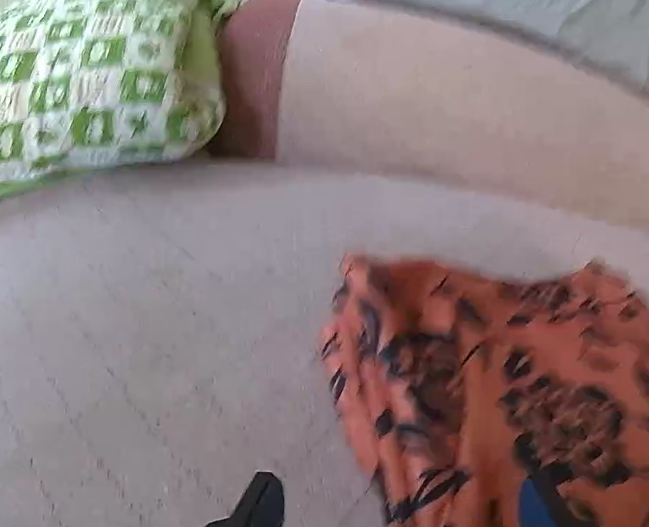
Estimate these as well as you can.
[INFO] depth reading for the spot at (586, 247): 45.9 cm
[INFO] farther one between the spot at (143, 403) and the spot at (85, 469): The spot at (143, 403)
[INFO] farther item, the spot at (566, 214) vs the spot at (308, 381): The spot at (566, 214)
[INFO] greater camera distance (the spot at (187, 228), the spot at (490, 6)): The spot at (490, 6)
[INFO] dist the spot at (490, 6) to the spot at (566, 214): 36.4 cm
